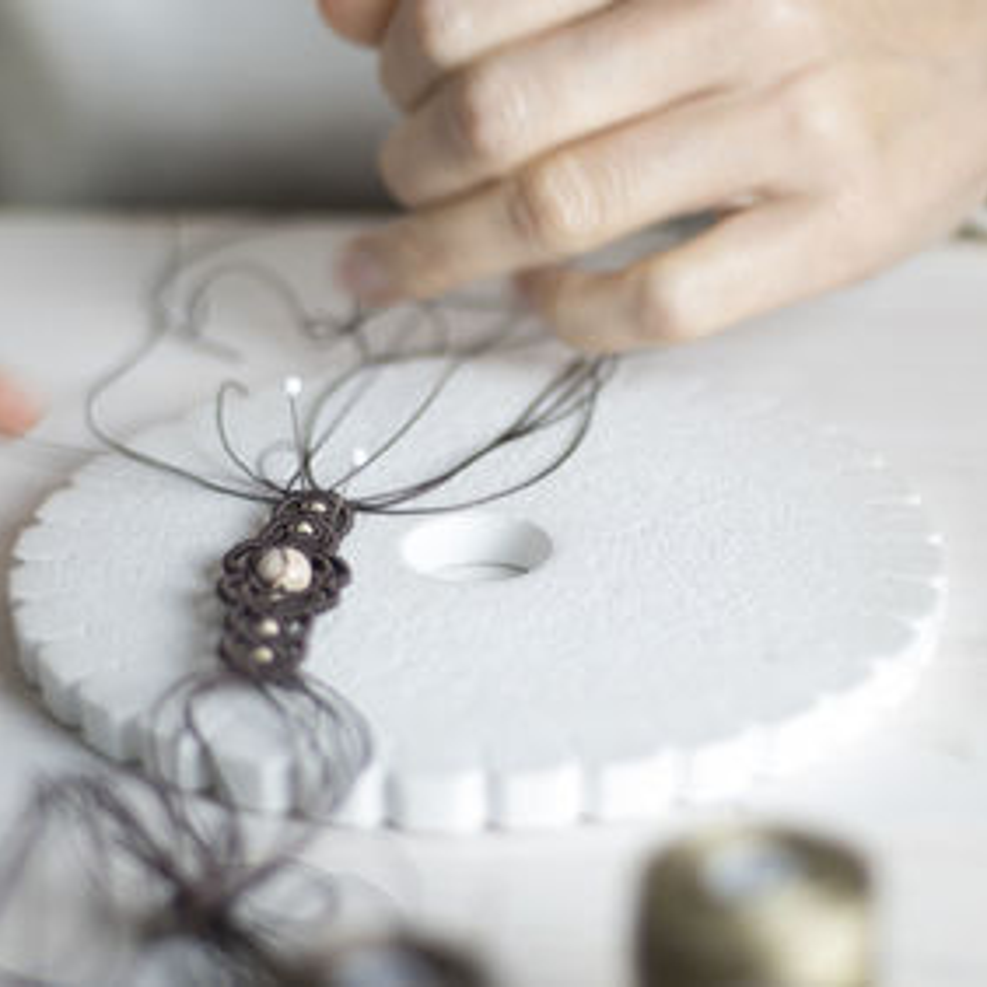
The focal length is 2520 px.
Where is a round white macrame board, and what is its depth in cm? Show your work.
Position in the image: (544, 663)
Opposite edges: (19, 628), (936, 593)
Size in pixels = sqrt((936 - 19)^2 + (628 - 593)^2) = 918 px
Actual size: about 14.6 cm
Distance from the camera = focal length * actual size / size in pixels = 2520 * 14.6 / 918 = 40.1 cm
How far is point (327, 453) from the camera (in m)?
0.457
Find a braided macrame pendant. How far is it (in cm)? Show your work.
Position in the image: (281, 582)
Opposite edges: (239, 673), (327, 491)
Size in pixels = sqrt((327 - 239)^2 + (673 - 491)^2) = 202 px
Actual size: about 3.2 cm
Distance from the camera = focal length * actual size / size in pixels = 2520 * 3.2 / 202 = 39.9 cm
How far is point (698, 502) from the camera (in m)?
0.430
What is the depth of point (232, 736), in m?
0.376
